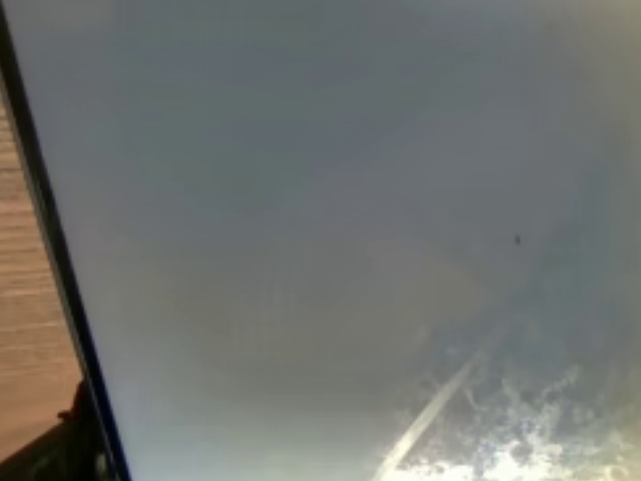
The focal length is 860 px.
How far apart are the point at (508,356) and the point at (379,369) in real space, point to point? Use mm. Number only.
12
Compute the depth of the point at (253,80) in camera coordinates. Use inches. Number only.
2.8
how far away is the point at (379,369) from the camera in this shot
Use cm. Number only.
8.4
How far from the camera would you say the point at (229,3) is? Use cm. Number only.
6.7
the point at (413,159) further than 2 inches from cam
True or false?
True
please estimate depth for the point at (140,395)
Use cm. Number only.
8.8
